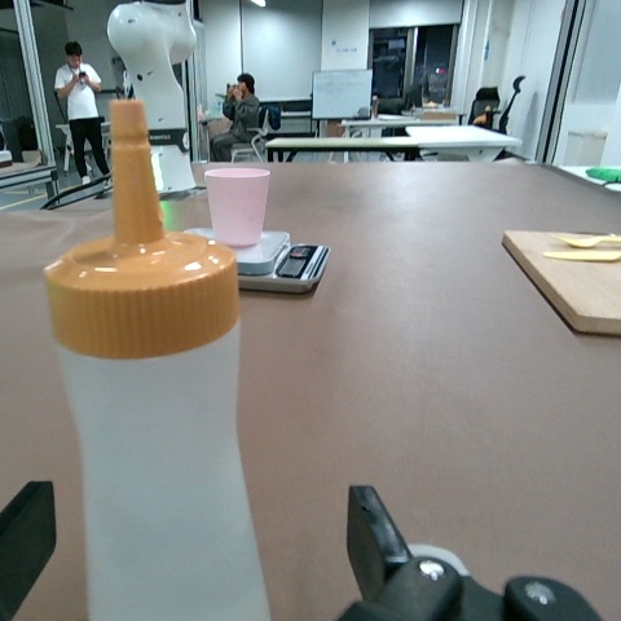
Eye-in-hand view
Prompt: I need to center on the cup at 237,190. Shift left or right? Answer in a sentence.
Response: To bring the tool in line with the cup at 237,190, nudge it right.

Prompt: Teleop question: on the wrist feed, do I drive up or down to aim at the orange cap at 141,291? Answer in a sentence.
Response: To point right at the orange cap, the image-frame shift for the gripper is up.

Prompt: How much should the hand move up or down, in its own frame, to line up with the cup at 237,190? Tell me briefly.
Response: Move the gripper 14.9 cm up.

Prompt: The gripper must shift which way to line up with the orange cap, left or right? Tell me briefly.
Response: The orange cap lies to the gripper's left.

